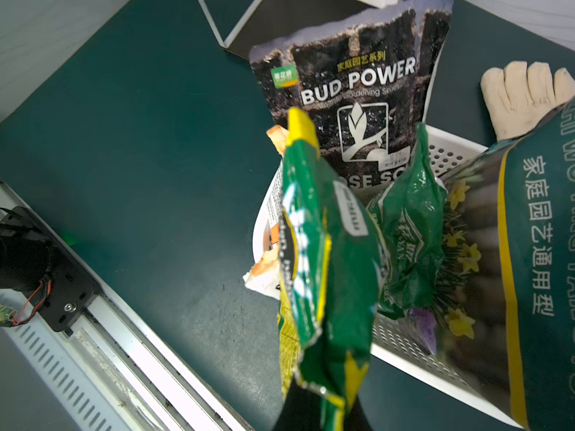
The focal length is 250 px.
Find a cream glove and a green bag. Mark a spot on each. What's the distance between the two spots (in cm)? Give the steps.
Cream glove: pixel (521, 96), depth ≈ 38.8 cm
Green bag: pixel (334, 360), depth ≈ 6.3 cm
Offset in the image plane ≈ 38.3 cm
Depth offset = 38.8 − 6.3 = 32.5 cm
Distance = √(offset in the image plane² + depth offset²) = √(38.3² + 32.5²) = 50.2 cm
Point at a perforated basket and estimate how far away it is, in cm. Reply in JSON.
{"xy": [451, 151], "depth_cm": 31.3}
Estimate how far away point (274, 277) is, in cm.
16.9
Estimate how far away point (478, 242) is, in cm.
18.3
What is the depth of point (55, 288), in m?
0.347
